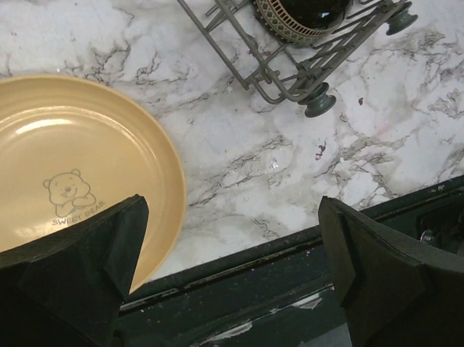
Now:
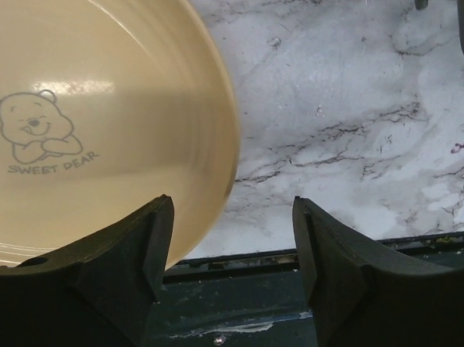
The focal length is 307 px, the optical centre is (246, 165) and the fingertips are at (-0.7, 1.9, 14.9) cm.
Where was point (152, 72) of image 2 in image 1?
[131, 148]
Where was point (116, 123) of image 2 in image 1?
[114, 181]
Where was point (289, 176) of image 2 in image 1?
[223, 195]
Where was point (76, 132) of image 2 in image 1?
[91, 190]
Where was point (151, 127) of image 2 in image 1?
[134, 179]
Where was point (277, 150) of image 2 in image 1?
[210, 180]
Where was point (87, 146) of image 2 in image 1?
[99, 198]
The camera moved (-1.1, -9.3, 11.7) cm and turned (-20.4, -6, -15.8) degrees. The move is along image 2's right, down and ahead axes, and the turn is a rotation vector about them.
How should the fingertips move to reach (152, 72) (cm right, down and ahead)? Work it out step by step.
Match in image 1: (131, 148)
Lens distortion: small
With the camera's turn undone = (131, 148) rotated by (20.4, 6, 15.8) degrees = (182, 5)
Disparity in y = 5 − 72 = -67 px
Pixels from centre = 5 − 165 = -160 px
Depth = (focal length × move down − pixels from centre × move ahead) / disparity = (307 × (-9.3) − (-160) × 11.7) / (-67) = (-2855.1 − (-1872)) / (-67) = -983.1 / (-67) = 14.7 cm
Right of the camera = (x − centre x) × depth / focal length = (152 − 246) × 14.7 / 307 = -4.5 cm
Down from the camera = (y − centre y) × depth / focal length = (72 − 165) × 14.7 / 307 = -4.5 cm
From the fingertips = (right, down, depth) − fingertips = (-4.5, -4.5, 14.7) − (-0.7, 1.9, 14.9) = (-3.8, -6.4, -0.2) cm
Would the fingertips close on that exact spot? no
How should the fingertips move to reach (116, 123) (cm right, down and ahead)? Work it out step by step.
Match in image 1: (114, 181)
Lens distortion: small
With the camera's turn undone = (114, 181) rotated by (20.4, 6, 15.8) degrees = (159, 37)
Disparity in y = 37 − 123 = -86 px
Pixels from centre = 37 − 165 = -128 px
Depth = (focal length × move down − pixels from centre × move ahead) / disparity = (307 × (-9.3) − (-128) × 11.7) / (-86) = (-2855.1 − (-1497.6)) / (-86) = -1357.5 / (-86) = 15.8 cm
Right of the camera = (x − centre x) × depth / focal length = (116 − 246) × 15.8 / 307 = -6.7 cm
Down from the camera = (y − centre y) × depth / focal length = (123 − 165) × 15.8 / 307 = -2.2 cm
From the fingertips = (right, down, depth) − fingertips = (-6.7, -2.2, 15.8) − (-0.7, 1.9, 14.9) = (-6.0, -4.1, 0.9) cm
Would the fingertips close on that exact spot? no
